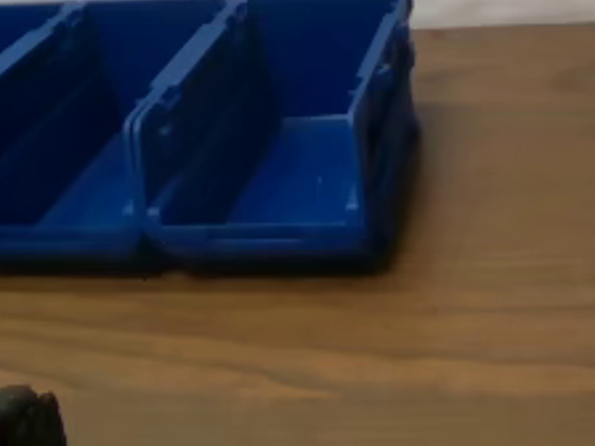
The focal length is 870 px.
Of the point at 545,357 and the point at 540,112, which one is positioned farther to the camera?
the point at 540,112

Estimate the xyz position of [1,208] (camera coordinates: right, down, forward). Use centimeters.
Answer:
(-13.6, -0.9, 45.0)

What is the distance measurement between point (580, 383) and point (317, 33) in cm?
25.8

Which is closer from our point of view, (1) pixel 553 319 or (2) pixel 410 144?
(1) pixel 553 319

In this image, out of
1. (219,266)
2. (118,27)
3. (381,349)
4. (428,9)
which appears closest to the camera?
(381,349)

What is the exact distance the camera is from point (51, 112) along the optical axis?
484 mm

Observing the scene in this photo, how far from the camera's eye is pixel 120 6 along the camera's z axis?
1.671 feet

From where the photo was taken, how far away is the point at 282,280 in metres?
0.404

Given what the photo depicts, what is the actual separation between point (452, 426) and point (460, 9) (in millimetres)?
364

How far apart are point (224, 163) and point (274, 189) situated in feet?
0.104

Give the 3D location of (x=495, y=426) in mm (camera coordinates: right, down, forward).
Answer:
(71, 72, 311)

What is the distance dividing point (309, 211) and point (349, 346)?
98 millimetres

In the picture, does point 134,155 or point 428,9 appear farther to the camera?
point 428,9

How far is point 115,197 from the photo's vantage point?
483 millimetres

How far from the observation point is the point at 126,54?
524mm

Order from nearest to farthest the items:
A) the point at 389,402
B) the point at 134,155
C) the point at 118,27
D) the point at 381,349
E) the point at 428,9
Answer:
the point at 389,402 → the point at 381,349 → the point at 134,155 → the point at 118,27 → the point at 428,9

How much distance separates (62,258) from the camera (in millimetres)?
425

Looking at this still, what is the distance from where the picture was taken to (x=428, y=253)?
39.8cm

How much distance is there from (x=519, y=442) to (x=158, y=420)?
13.5 centimetres

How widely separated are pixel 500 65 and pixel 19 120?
10.98 inches

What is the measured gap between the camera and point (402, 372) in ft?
1.121

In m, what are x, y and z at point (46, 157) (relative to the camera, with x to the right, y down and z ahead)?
(-0.125, -0.035, 0.480)

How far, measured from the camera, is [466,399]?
0.324 m
